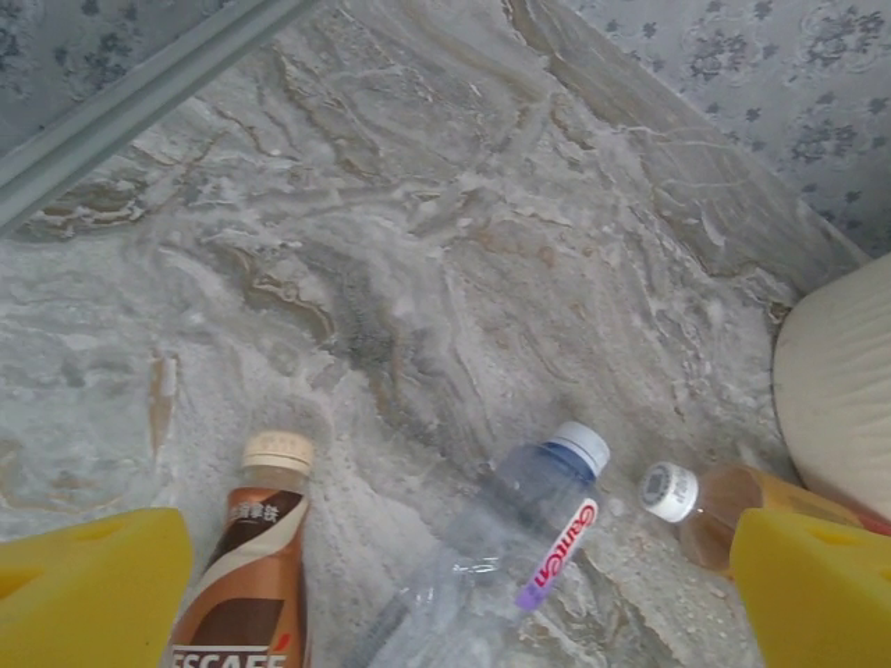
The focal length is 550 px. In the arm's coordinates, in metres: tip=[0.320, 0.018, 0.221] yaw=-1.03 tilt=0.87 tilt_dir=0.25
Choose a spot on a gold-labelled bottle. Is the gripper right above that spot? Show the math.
Gold-labelled bottle: pixel (245, 618)
Where the gripper would land: (326, 544)
Gap right in the image ≈ -0.034 m
Gap up in the image ≈ -0.027 m
Image right, in the arm's axes = (cos(yaw), sin(yaw)) = (cos(-1.03), sin(-1.03)) = (0.515, -0.857)
Image up, in the arm's axes = (-sin(yaw), cos(yaw)) = (0.857, 0.515)
Move = gap right × image right + gap up × image up = -0.034 × (0.515, -0.857) + (-0.027) × (0.857, 0.515) = (-0.041, 0.015) m
Goal = tip + move = (0.320, 0.018) + (-0.041, 0.015) = (0.279, 0.033) m
Distance to move = √((-0.041)² + 0.015²) = 0.044 m
Lined up (within 0.02 m)? 0.044 ≥ 0.02, so no
